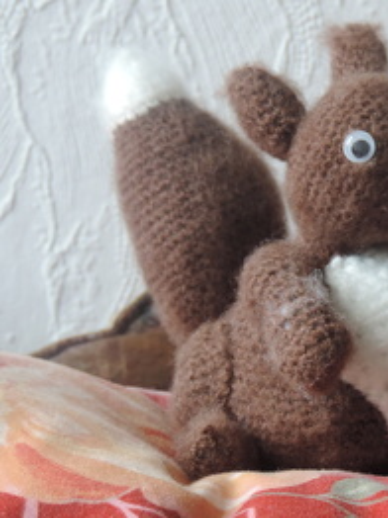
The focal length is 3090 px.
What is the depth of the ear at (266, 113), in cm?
104.5
